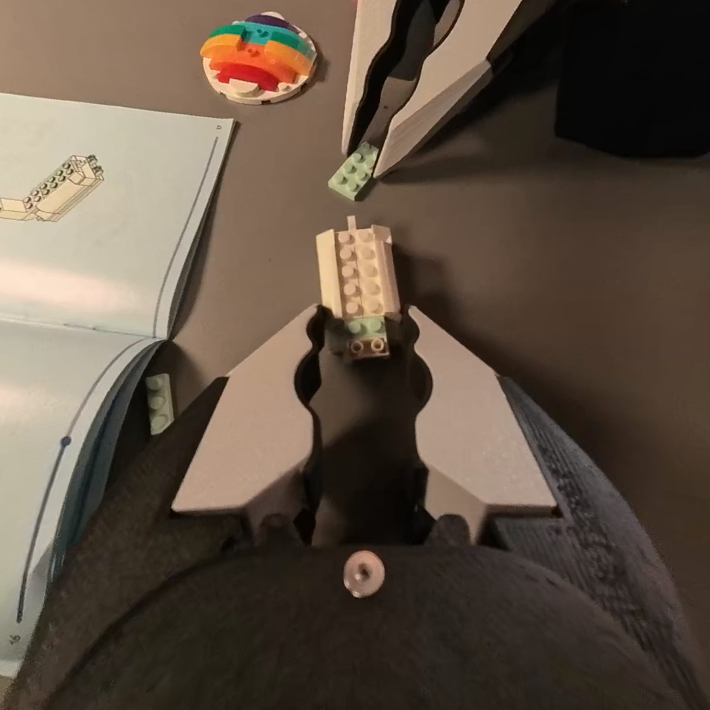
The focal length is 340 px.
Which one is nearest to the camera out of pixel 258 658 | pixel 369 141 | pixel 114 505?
pixel 258 658

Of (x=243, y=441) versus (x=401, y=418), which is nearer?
(x=243, y=441)

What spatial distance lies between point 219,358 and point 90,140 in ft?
0.467

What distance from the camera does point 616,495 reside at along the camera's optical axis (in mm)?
64

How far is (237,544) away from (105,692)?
25 millimetres

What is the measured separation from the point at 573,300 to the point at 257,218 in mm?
156

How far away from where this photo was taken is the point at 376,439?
0.140m

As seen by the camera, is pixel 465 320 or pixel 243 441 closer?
pixel 243 441

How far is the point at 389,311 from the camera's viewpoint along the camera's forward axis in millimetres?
133

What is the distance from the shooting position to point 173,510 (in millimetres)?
65

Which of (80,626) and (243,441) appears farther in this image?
(243,441)

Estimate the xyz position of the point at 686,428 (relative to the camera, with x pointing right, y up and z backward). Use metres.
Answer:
(0.139, -0.030, -0.138)

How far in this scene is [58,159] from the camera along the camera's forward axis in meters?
0.176

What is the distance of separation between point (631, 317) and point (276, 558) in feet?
0.579

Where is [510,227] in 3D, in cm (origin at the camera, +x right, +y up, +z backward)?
(7.8, 6.4, -16.3)

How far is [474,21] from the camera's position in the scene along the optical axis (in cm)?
12.4

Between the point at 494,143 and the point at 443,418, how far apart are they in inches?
6.67

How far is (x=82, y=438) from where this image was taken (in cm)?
11.8

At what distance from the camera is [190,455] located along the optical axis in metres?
0.074

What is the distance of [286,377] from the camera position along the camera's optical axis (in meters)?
0.095

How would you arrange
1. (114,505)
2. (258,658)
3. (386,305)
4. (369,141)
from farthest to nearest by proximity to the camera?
(369,141) > (386,305) > (114,505) > (258,658)

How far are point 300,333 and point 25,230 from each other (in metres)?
0.156

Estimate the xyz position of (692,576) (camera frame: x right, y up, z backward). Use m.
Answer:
(0.126, -0.082, -0.125)
